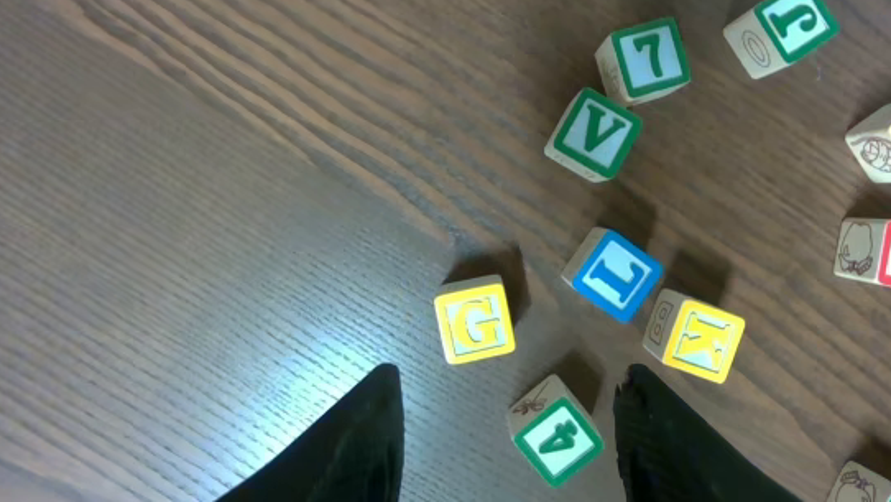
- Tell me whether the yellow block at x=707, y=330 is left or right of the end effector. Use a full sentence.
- The yellow block at x=707, y=330 is positioned to the gripper's right.
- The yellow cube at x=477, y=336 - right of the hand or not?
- No.
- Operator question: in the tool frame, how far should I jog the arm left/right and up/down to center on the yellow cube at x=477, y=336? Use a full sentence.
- In the gripper's frame, pointing the fingers straight at the yellow cube at x=477, y=336 calls for a shift of 0.4 in left and 3.0 in down.
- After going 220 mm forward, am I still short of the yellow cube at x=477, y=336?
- No.
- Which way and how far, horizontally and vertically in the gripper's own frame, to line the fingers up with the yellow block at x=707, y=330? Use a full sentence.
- To center the yellow block at x=707, y=330 on the tool axis, the gripper moves 3.5 in right and 3.1 in down.
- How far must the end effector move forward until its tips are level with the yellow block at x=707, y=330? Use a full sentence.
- Ignoring sideways offset, the yellow block at x=707, y=330 is ahead of the fingertips along the approach axis by 4.5 in.
